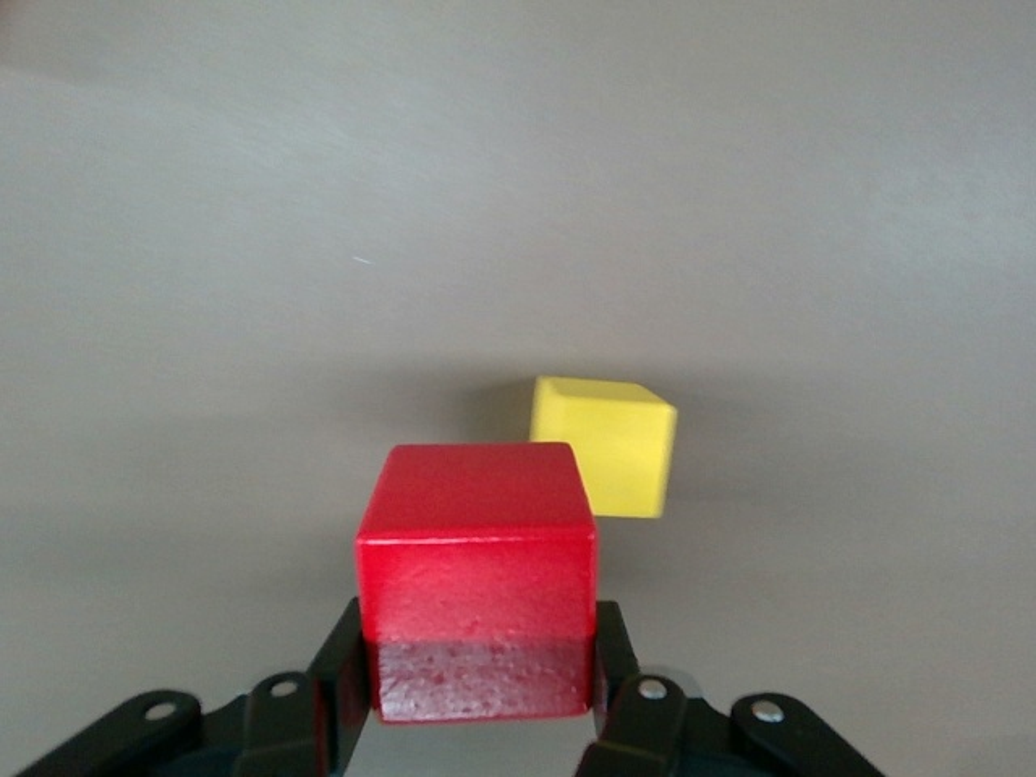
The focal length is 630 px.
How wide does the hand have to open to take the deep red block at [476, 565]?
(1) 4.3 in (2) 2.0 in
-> 2
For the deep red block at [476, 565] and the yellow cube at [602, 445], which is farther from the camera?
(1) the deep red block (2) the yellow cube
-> 2
